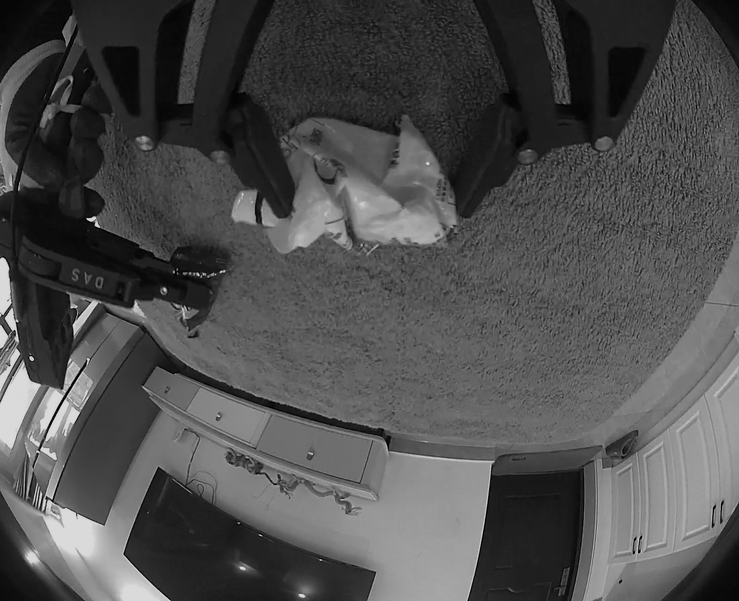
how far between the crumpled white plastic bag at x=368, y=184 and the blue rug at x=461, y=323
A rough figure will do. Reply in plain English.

I get 9 cm.

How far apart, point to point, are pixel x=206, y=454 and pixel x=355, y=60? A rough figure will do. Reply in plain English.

I'd say 210 cm.

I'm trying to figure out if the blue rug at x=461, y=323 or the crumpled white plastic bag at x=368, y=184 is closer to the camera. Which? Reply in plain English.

Closer: the crumpled white plastic bag

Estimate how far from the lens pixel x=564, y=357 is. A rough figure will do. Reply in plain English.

Close to 15 cm.

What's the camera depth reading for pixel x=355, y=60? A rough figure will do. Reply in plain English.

Pixel x=355, y=60 sits about 8 cm away.

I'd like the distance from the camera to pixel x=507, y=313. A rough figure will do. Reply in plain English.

Maybe 14 cm.

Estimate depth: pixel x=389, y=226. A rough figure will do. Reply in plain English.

It's roughly 10 cm from the lens.

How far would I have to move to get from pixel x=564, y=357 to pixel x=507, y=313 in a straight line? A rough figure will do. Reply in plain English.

It comes to 6 cm.

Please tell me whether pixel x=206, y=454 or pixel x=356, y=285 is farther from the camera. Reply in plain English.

My answer is pixel x=206, y=454.

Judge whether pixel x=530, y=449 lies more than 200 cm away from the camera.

No

